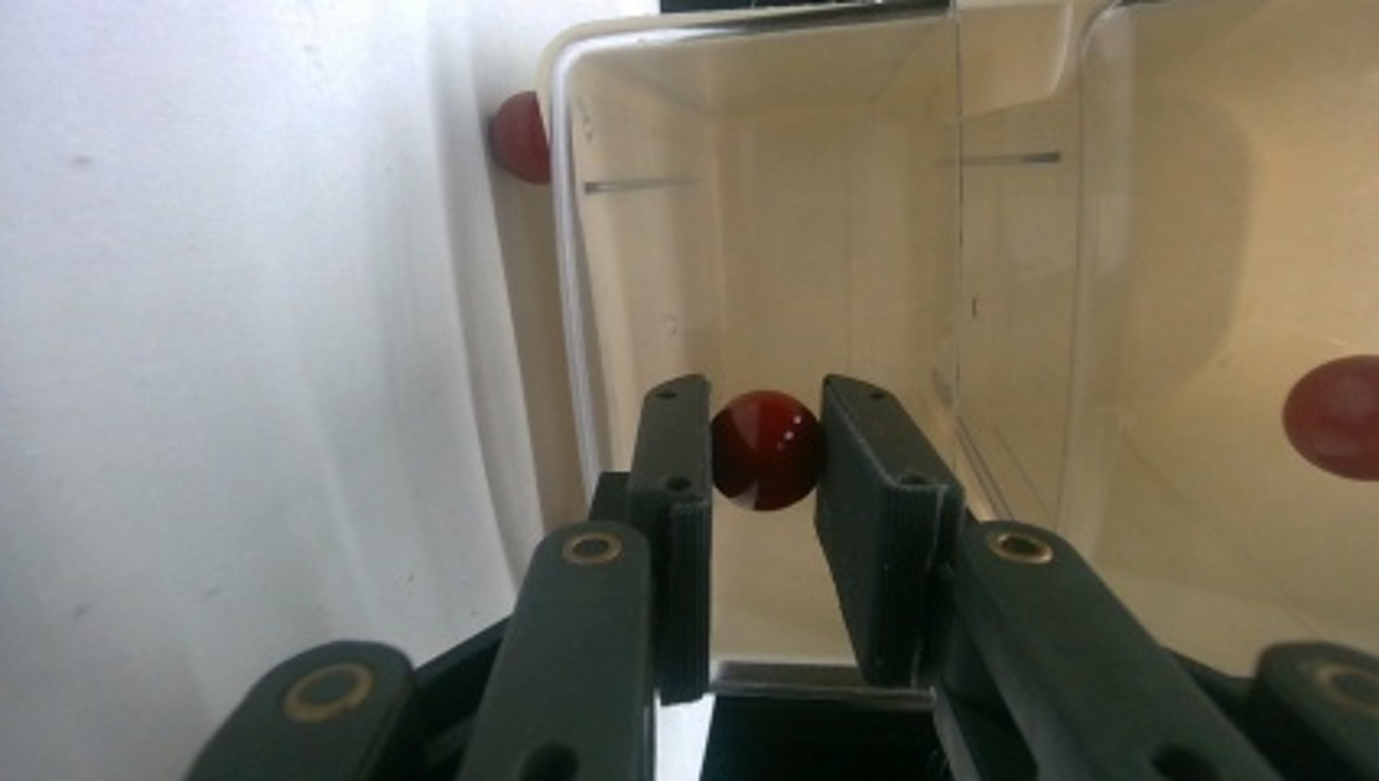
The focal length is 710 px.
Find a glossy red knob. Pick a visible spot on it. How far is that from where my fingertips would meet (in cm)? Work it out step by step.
Where the fingertips would meet: pixel (746, 445), depth ≈ 11.2 cm
Glossy red knob: pixel (765, 450), depth ≈ 9.7 cm
Ahead = object depth - fingertip depth = 9.7 - 11.2 = -1.5 cm
Right of the fingertips ≈ 0.1 cm
Down from the fingertips ≈ 0.0 cm
Distance = sqrt(ahead^2 + right^2 + down^2) = sqrt((-1.5)^2 + 0.1^2 + 0.0^2) = 1.5 cm
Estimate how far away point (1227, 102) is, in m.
0.221
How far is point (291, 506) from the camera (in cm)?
8.5
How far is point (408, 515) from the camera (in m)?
0.109
